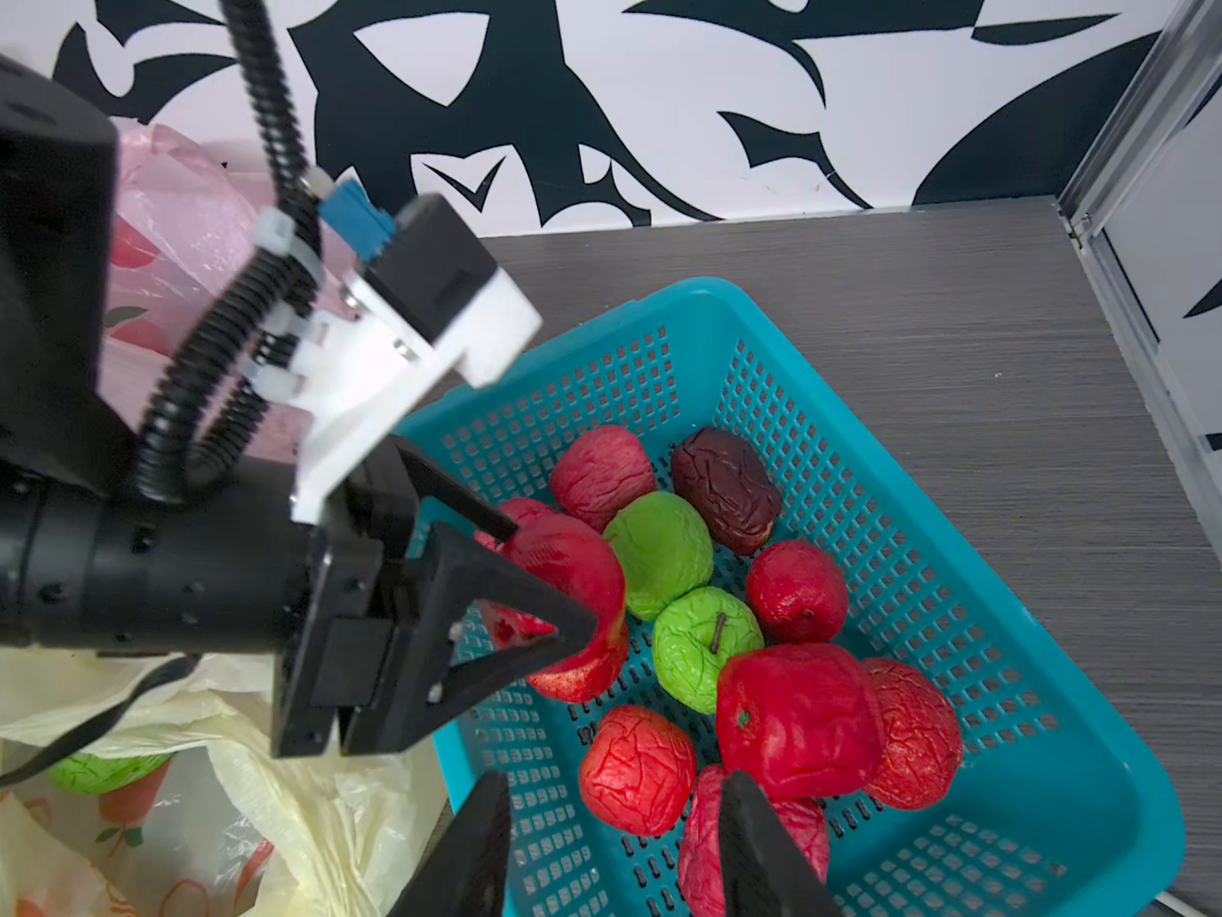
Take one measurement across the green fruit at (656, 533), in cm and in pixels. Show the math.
Physical size: about 5.9 cm
Opposite edges: (644, 496), (677, 598)
Size in pixels = sqrt((677 - 644)^2 + (598 - 496)^2) = 107 px
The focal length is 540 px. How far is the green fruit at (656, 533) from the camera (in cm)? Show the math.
Distance from the camera = focal length * physical size / size in pixels = 540 * 5.9 / 107 = 29.8 cm
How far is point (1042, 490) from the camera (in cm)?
37.7
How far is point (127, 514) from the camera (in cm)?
12.9
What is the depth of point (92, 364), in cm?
11.2
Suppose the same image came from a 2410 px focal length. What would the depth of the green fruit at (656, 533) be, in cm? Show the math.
Distance from the camera = focal length * physical size / size in pixels = 2410 * 5.9 / 107 = 132.9 cm
